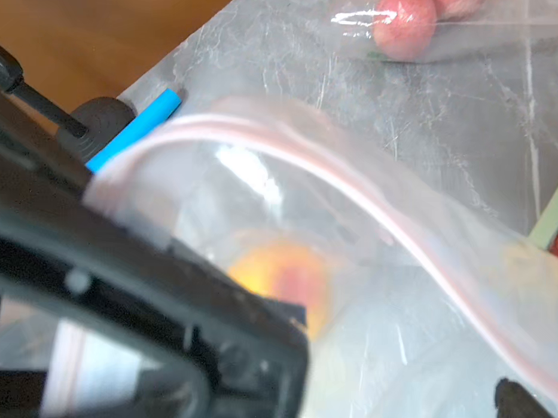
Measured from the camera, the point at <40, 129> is 7.5cm away.
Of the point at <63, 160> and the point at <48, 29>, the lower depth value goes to the point at <63, 160>.
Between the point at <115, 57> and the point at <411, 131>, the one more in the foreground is the point at <411, 131>.
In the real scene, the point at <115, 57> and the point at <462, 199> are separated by 47.9cm, point to point.
